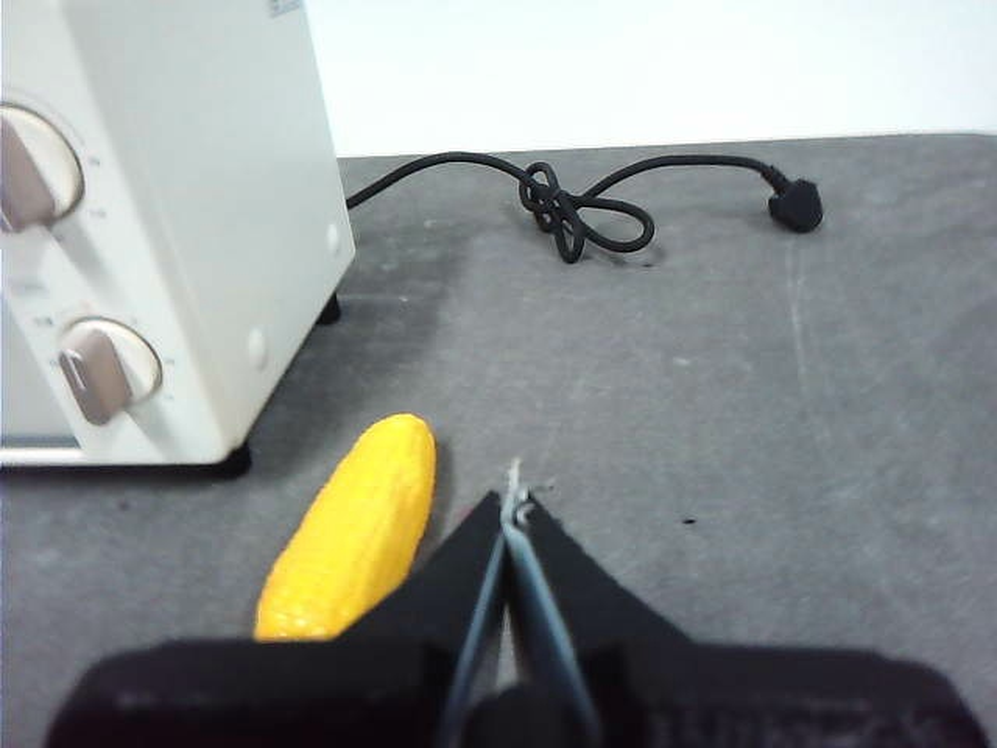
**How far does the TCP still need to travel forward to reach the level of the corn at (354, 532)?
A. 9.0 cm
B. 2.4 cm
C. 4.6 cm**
A. 9.0 cm

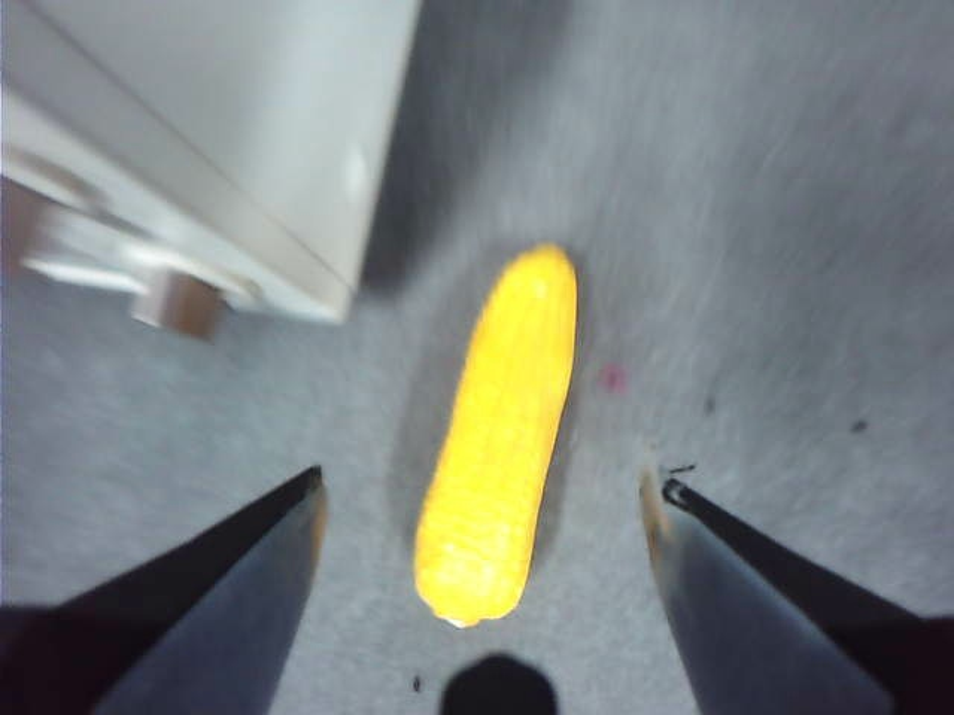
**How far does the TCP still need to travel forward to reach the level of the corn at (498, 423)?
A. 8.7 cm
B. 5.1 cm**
A. 8.7 cm

